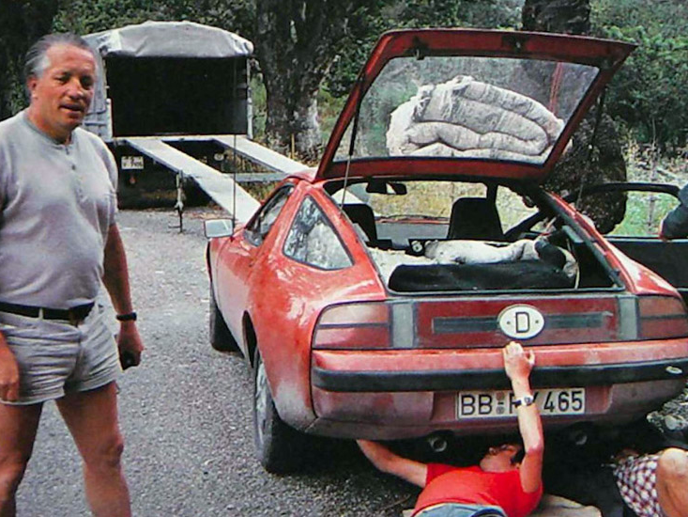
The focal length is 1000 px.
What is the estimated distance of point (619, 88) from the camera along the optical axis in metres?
22.9

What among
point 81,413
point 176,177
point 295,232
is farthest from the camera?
point 176,177

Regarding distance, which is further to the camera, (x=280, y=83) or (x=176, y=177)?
(x=280, y=83)

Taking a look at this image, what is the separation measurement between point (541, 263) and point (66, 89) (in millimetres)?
2666

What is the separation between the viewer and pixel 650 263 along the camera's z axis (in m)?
5.85

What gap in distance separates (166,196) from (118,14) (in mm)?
10469

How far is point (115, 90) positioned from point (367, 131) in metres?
14.6

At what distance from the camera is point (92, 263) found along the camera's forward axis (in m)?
3.34

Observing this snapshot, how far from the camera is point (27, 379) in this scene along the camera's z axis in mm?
3160

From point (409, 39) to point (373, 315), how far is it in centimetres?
130

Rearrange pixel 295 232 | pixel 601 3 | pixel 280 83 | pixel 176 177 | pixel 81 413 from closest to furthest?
pixel 81 413 → pixel 295 232 → pixel 176 177 → pixel 280 83 → pixel 601 3

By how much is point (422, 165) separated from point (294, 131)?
14281mm

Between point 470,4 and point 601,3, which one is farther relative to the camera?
point 601,3

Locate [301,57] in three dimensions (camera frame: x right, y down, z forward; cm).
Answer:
(-81, -385, 1926)

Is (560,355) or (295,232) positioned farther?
(295,232)

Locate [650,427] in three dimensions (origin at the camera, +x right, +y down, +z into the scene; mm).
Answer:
(1491, 819, 4858)

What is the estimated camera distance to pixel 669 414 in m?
5.83

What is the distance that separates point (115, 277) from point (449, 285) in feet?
5.33

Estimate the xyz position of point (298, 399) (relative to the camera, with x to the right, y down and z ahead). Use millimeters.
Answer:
(-195, 596, 4259)

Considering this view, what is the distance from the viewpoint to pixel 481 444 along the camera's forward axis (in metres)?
4.54

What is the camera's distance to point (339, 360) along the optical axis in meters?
4.05

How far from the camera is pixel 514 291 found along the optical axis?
432 cm

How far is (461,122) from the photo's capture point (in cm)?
527
